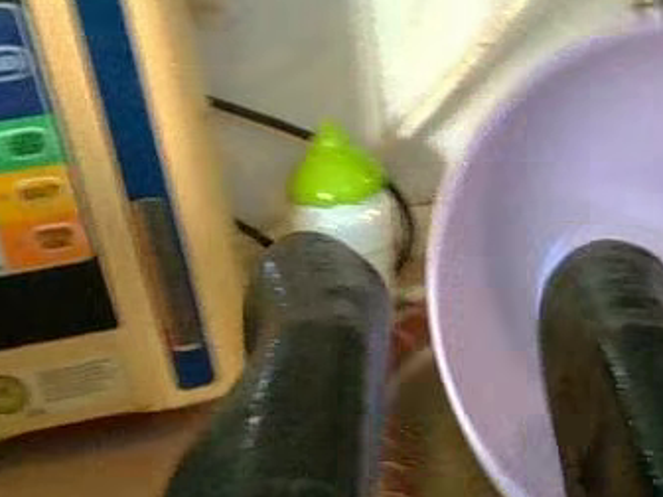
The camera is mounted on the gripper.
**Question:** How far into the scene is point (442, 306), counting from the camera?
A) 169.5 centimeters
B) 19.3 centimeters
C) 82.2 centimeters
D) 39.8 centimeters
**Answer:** B) 19.3 centimeters

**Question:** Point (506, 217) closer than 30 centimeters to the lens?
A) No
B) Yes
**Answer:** B) Yes

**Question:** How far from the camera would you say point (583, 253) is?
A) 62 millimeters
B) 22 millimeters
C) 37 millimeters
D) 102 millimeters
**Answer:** D) 102 millimeters

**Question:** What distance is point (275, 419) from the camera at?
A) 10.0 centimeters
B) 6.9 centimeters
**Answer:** B) 6.9 centimeters

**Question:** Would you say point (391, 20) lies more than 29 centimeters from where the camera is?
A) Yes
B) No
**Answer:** A) Yes

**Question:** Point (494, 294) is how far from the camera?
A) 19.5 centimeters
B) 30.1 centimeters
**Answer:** A) 19.5 centimeters

